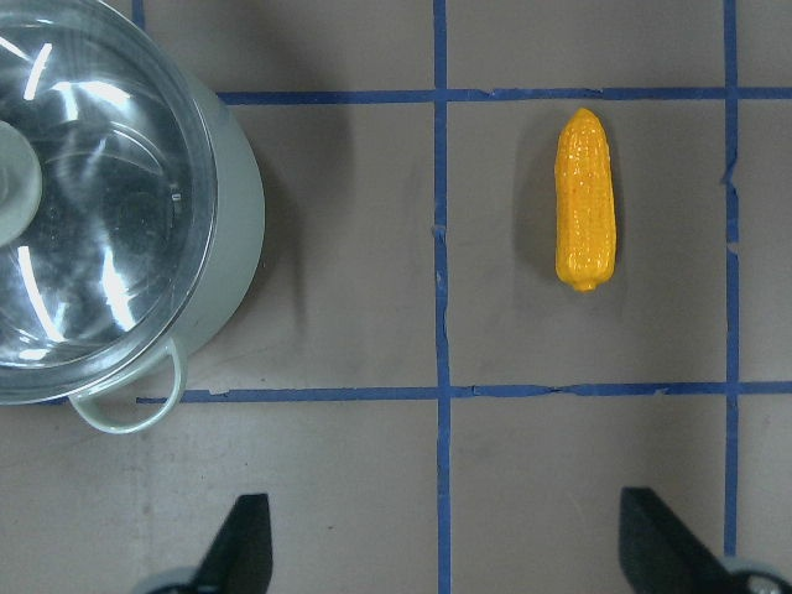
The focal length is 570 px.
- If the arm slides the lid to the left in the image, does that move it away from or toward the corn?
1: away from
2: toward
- 1
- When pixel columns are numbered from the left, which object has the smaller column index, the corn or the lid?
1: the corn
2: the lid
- 2
